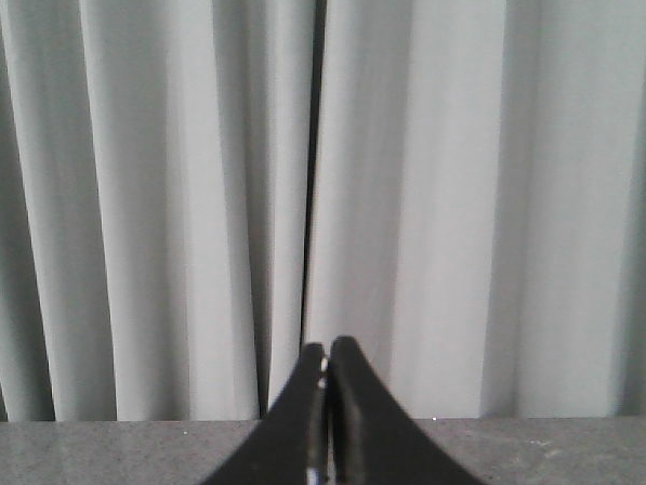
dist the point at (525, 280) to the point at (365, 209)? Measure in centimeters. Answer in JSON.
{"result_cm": 23.5}

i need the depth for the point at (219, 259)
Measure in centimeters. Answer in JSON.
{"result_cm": 65.1}

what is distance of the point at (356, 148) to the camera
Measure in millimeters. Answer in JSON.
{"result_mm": 633}

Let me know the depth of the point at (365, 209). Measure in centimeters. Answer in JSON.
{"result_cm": 66.2}

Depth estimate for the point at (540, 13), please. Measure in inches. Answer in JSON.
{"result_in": 24.0}

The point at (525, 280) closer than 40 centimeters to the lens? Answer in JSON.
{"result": false}

